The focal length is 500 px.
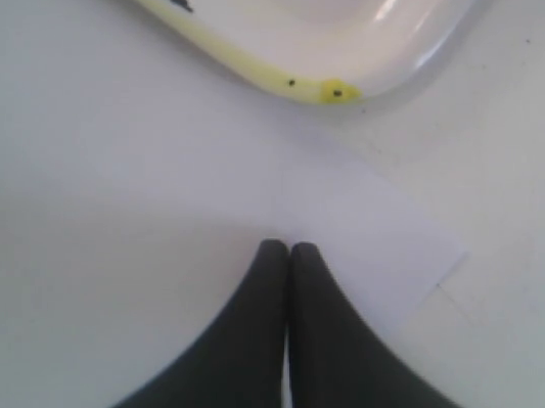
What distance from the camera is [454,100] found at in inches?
5.22

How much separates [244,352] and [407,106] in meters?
0.084

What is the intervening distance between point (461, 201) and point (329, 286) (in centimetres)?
5.8

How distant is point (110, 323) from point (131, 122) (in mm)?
52

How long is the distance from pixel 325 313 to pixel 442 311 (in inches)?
2.47

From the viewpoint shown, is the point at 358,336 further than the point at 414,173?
No

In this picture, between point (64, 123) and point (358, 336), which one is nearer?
point (358, 336)

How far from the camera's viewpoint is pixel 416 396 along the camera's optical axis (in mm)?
66

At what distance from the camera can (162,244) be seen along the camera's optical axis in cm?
13.3

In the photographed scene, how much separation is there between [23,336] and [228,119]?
76 millimetres

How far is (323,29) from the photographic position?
12.6 centimetres

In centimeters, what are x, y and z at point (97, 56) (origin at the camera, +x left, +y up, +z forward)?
(4.4, 3.7, 12.8)

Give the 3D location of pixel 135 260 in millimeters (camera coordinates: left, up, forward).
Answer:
(35, -14, 133)

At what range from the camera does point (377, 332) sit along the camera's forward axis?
137 millimetres

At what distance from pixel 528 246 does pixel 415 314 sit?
36 mm

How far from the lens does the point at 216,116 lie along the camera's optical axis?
0.130 metres

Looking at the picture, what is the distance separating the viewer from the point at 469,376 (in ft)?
0.459

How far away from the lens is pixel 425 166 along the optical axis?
0.439 feet

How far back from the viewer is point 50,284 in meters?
0.133

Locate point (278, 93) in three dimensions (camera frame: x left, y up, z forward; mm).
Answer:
(-1, 27, 122)

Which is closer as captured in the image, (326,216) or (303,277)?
(303,277)
